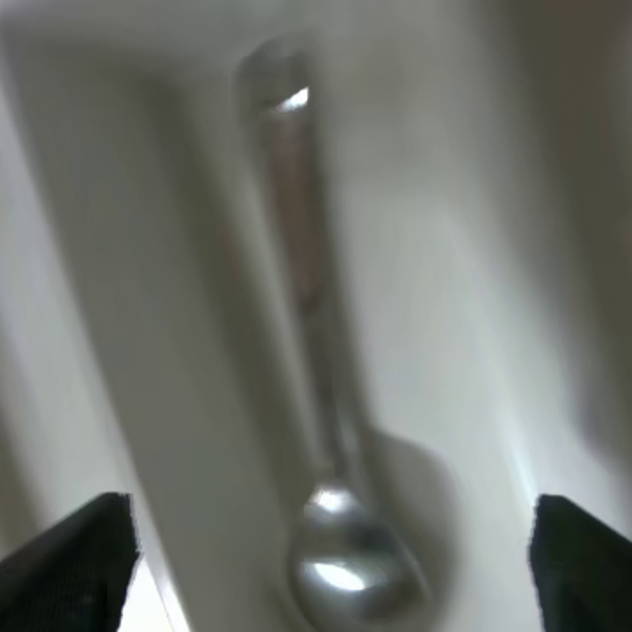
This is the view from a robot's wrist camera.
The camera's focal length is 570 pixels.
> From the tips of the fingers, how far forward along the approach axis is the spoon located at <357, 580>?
roughly 1.9 inches
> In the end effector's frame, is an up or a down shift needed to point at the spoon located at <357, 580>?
down
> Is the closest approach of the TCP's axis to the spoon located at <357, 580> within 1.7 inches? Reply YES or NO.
NO
